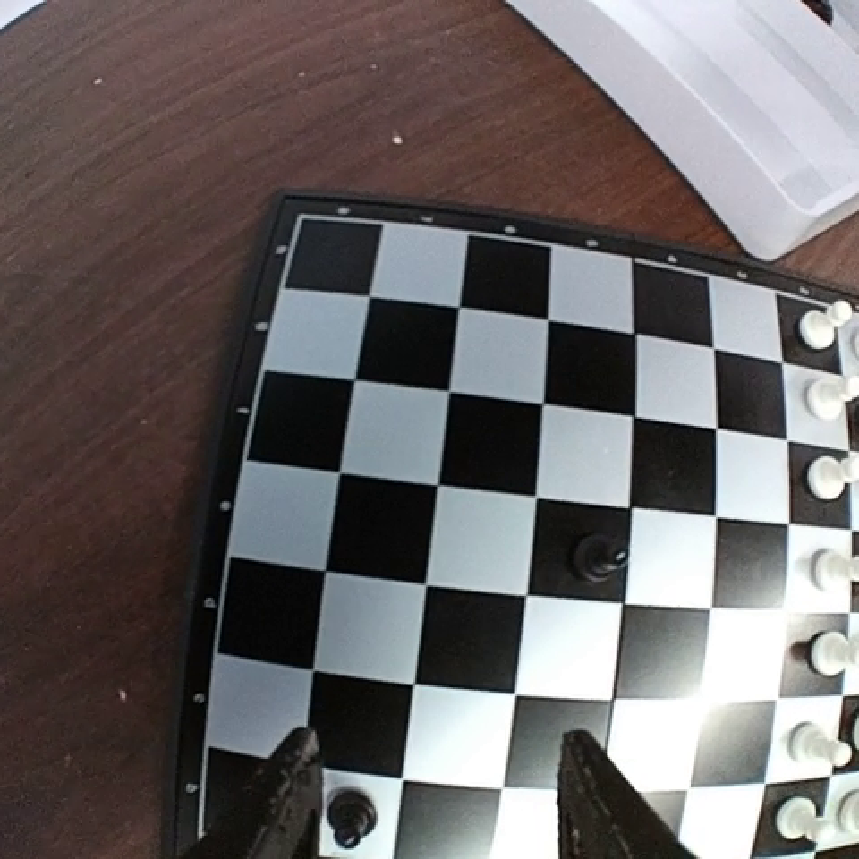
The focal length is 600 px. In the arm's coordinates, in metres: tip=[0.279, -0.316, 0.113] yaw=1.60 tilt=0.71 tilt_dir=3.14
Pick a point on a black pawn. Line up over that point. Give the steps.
Black pawn: at (353, 818)
Where the gripper would land: (431, 696)
Offset right in the picture ≈ -0.024 m
Offset up in the picture ≈ -0.040 m
Picture right, in the arm's axes = (cos(yaw), sin(yaw)) = (cos(1.60), sin(1.60)) = (-0.029, 1.000)
Picture up, in the arm's axes = (-sin(yaw), cos(yaw)) = (-1.000, -0.029)
Move = offset right × picture right + offset up × picture up = -0.024 × (-0.029, 1.000) + (-0.040) × (-1.000, -0.029) = (0.041, -0.023) m
Target = tip + move = (0.279, -0.316) + (0.041, -0.023) = (0.320, -0.339) m
Length of the move = √(0.041² + (-0.023)²) = 0.047 m
Already lined up (within 0.02 m)? 0.047 ≥ 0.02, so no
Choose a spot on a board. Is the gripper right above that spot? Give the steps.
Board: at (473, 392)
Where the gripper would land: (431, 696)
Offset right in the picture ≈ 0.013 m
Offset up in the picture ≈ 0.098 m
Picture right, in the arm's axes = (cos(yaw), sin(yaw)) = (cos(1.60), sin(1.60)) = (-0.029, 1.000)
Picture up, in the arm's axes = (-sin(yaw), cos(yaw)) = (-1.000, -0.029)
Move = offset right × picture right + offset up × picture up = 0.013 × (-0.029, 1.000) + 0.098 × (-1.000, -0.029) = (-0.098, 0.010) m
Target = tip + move = (0.279, -0.316) + (-0.098, 0.010) = (0.181, -0.306) m
Length of the move = √((-0.098)² + 0.010²) = 0.099 m
Lined up (within 0.02 m)? 0.099 ≥ 0.02, so no
